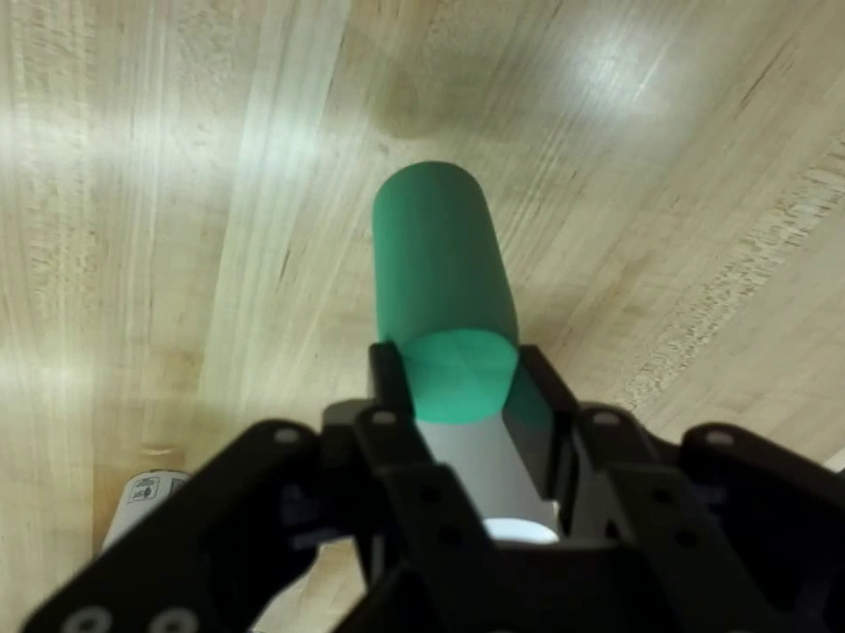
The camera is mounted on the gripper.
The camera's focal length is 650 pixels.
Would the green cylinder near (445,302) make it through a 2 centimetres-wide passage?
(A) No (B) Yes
(A)
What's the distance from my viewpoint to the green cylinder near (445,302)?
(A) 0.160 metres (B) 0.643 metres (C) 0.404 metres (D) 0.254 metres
(A)
